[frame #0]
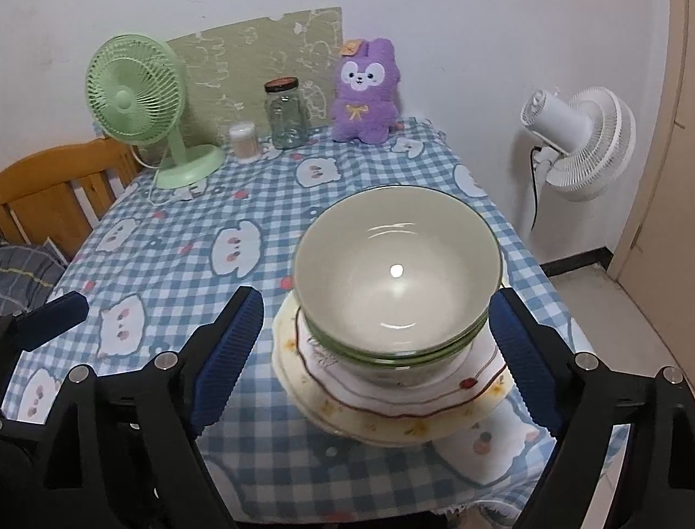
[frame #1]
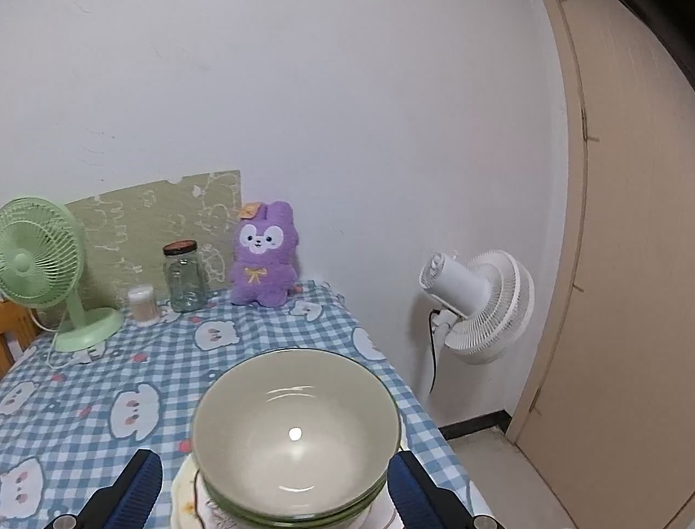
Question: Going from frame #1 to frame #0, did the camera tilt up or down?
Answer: Down

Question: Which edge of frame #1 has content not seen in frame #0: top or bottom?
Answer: Top

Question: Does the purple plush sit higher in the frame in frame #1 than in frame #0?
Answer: No

